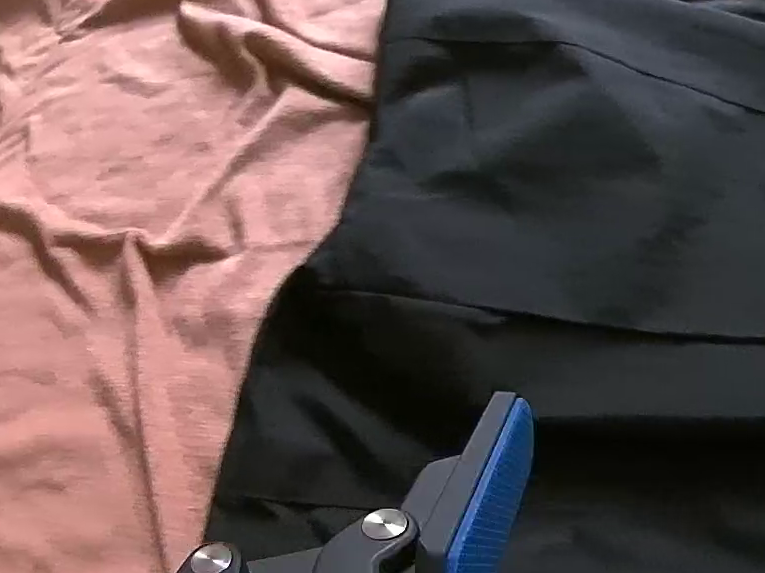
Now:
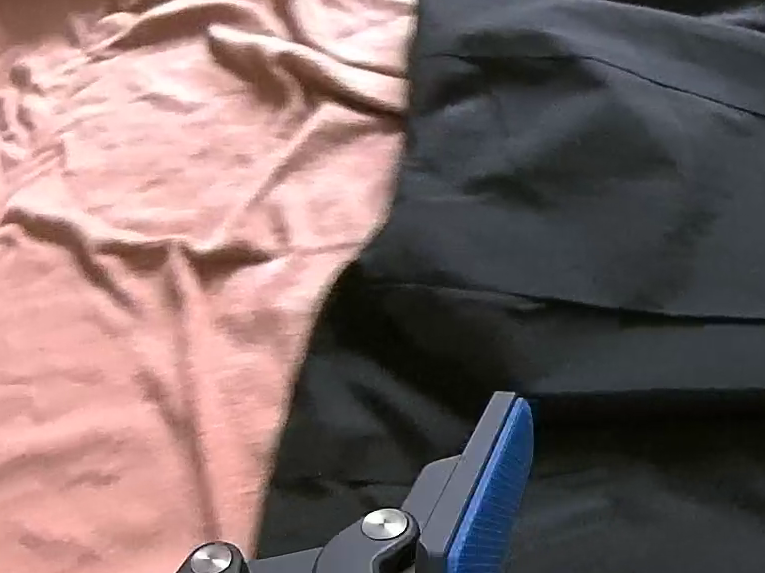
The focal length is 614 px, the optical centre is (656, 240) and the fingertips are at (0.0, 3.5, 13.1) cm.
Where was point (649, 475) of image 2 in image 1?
[624, 509]
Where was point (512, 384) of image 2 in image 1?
[479, 397]
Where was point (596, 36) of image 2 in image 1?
[580, 20]
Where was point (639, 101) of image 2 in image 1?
[623, 92]
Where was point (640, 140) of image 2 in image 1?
[622, 135]
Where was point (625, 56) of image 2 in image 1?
[610, 43]
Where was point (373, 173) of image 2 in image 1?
[336, 165]
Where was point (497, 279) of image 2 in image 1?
[458, 288]
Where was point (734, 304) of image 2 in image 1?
[721, 320]
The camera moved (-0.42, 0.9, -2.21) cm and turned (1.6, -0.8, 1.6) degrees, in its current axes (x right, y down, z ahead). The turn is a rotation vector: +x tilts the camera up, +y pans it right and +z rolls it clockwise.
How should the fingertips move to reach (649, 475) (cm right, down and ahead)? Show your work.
Match in image 1: (624, 509)
Lens distortion: too large to triangulate
Estimated depth ~ 19.8 cm
Right of the camera ~ -0.2 cm
Down from the camera ~ 8.0 cm
Offset = (right, down, depth) - fingertips = (-0.2, 8.0, 19.8) - (0.0, 3.5, 13.1) = (-0.2, 4.5, 6.7) cm
Between the fingers? no
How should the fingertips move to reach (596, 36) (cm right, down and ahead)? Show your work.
Match in image 1: (580, 20)
Lens distortion: too large to triangulate
Estimated depth ~ 30.2 cm
Right of the camera ~ -3.1 cm
Down from the camera ~ -10.5 cm
Offset = (right, down, depth) - fingertips = (-3.1, -10.5, 30.2) - (0.0, 3.5, 13.1) = (-3.1, -14.0, 17.1) cm
Between the fingers? no
